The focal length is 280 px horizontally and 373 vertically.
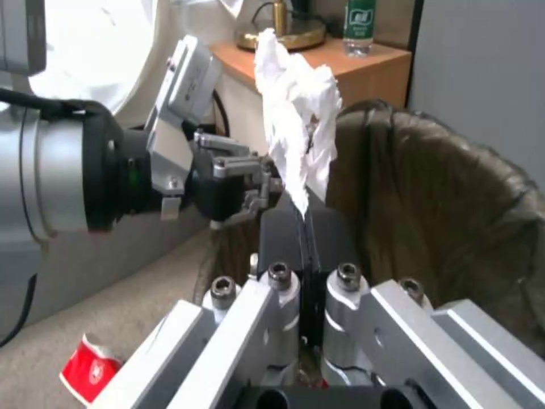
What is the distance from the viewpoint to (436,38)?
0.535 metres

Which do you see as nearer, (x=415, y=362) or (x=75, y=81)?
(x=415, y=362)

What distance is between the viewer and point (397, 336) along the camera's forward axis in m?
0.071

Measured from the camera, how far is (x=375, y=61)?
543 millimetres

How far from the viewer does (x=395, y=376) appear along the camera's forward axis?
0.240 ft

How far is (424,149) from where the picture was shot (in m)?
0.228

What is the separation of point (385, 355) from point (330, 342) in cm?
2.2

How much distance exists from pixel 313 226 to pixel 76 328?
2.681 ft

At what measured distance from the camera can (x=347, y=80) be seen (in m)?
0.514

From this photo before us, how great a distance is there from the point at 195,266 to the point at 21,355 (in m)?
0.423

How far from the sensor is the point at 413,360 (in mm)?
66

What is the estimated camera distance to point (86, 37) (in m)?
0.576

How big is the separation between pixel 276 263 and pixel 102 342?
2.472 ft

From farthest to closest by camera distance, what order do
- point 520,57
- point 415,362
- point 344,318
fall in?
point 520,57, point 344,318, point 415,362

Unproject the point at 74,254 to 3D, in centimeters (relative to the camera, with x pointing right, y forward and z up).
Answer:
(-52.2, 71.8, -9.8)

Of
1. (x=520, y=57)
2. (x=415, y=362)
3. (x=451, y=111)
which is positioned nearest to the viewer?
(x=415, y=362)

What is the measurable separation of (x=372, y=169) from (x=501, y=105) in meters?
0.375

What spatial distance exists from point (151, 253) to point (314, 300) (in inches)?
32.44

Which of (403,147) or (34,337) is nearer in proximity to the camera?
(403,147)

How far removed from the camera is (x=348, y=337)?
90 millimetres

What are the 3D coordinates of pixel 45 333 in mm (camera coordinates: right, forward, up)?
(-574, 690, -244)

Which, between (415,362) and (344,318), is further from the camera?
(344,318)

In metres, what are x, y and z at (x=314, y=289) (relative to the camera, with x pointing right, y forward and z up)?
(0.015, 0.099, -0.023)
